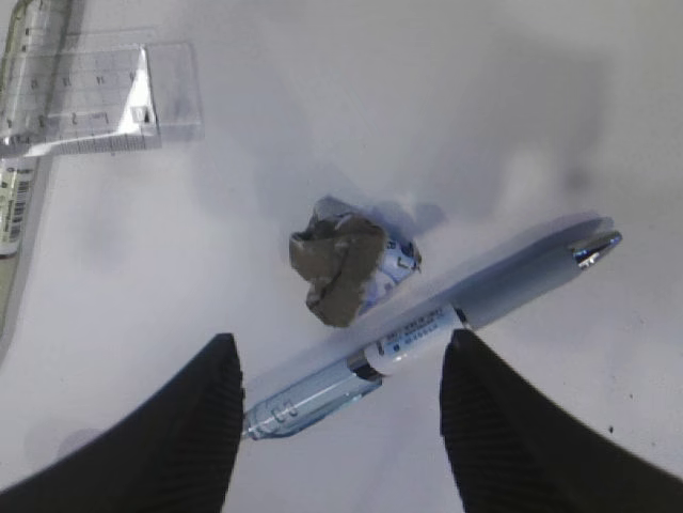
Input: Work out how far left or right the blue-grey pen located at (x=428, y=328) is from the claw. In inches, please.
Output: right by 1.2 inches
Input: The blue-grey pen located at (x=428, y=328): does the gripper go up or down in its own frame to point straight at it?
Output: down
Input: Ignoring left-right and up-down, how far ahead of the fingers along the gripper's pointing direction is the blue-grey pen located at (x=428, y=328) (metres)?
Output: 0.043 metres
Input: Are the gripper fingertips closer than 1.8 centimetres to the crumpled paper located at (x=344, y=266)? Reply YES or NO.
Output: NO
